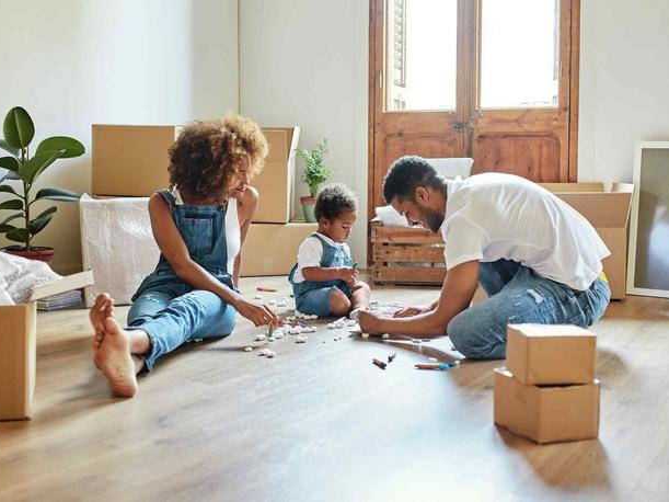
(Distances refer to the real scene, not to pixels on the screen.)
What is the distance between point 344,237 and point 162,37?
2296 mm

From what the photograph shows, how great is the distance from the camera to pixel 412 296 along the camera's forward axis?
426 cm

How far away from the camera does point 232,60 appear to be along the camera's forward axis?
5.91 m

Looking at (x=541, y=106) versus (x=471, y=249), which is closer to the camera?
(x=471, y=249)

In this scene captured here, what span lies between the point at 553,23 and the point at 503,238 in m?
2.88

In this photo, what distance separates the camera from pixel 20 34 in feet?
13.3

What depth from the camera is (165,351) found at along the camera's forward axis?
8.18 ft

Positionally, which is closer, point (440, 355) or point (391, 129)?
point (440, 355)

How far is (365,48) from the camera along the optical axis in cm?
554

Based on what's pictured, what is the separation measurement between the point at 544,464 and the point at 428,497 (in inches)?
12.4

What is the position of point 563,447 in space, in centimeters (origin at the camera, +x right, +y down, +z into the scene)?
(50, 43, 181)

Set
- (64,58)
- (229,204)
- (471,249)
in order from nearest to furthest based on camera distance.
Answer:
(471,249)
(229,204)
(64,58)

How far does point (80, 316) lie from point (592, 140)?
3.10 meters

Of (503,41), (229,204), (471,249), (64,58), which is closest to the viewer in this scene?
(471,249)

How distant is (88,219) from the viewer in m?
3.80

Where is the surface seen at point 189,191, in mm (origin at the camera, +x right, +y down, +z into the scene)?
(-512, -211, 2919)

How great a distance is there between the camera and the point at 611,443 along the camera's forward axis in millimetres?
1843

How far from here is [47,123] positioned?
4.25 m

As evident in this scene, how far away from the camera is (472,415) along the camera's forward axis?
2.06 metres

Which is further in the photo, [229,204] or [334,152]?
[334,152]

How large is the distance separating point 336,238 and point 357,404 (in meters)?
1.46

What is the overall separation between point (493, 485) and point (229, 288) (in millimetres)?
1532

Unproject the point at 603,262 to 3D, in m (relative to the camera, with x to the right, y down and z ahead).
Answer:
(1.34, 0.06, 4.09)
